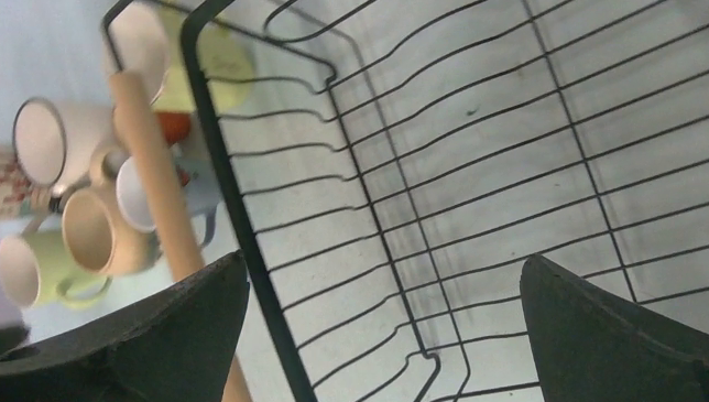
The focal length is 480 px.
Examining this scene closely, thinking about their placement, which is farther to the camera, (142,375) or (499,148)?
(499,148)

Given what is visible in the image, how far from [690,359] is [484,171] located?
0.313m

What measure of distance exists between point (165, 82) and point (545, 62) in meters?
0.289

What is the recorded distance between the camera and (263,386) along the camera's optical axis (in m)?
0.516

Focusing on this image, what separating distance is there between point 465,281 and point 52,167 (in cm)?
43.2

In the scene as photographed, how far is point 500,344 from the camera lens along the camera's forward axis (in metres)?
0.381

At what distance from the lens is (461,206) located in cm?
38.3

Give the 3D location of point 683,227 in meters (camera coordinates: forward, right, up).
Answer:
(0.308, 0.226, -0.018)

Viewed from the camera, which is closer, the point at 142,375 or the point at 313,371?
the point at 142,375

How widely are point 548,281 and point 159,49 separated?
40.3cm

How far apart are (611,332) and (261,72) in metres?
0.434

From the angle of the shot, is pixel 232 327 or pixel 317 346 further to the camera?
pixel 317 346

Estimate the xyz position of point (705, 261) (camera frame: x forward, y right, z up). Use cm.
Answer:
(30.4, 23.9, -4.1)

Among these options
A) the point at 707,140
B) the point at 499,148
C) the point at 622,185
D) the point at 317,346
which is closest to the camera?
the point at 707,140

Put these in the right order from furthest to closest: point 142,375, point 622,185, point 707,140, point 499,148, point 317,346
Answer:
point 317,346
point 499,148
point 622,185
point 707,140
point 142,375

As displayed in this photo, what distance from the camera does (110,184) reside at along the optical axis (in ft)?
1.620

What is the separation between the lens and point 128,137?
0.892 feet

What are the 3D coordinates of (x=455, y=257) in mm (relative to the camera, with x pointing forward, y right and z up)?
(391, 85, -47)

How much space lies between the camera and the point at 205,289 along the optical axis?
0.116 metres

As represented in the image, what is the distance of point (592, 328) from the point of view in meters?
0.093

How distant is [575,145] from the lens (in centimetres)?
33.6

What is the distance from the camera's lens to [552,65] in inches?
13.24

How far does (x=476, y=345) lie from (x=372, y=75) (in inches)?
9.68
